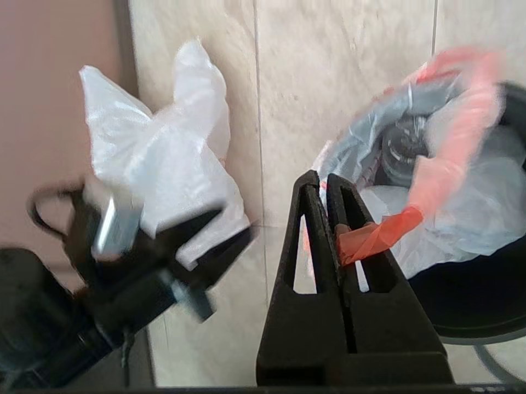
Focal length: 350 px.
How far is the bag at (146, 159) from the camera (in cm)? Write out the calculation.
Physical size ≈ 24.9 cm
Edges: (93, 168), (227, 146)
Size in the image = sqrt((227 - 93)^2 + (168 - 146)^2) = 136 px
Depth = focal length * physical size / size in the image = 350 * 24.9 / 136 = 64.1 cm
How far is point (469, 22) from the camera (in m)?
0.490
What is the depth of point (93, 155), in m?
0.635
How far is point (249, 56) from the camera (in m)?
0.640
